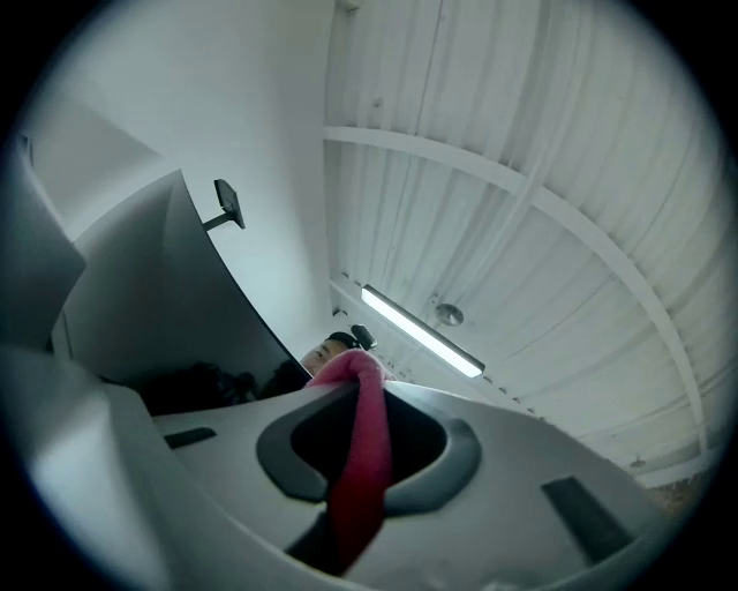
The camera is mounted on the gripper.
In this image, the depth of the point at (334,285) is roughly 2.23 m.
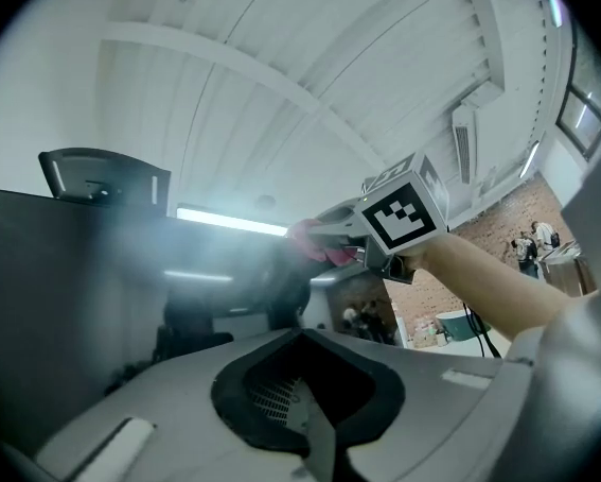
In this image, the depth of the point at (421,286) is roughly 3.37 m.
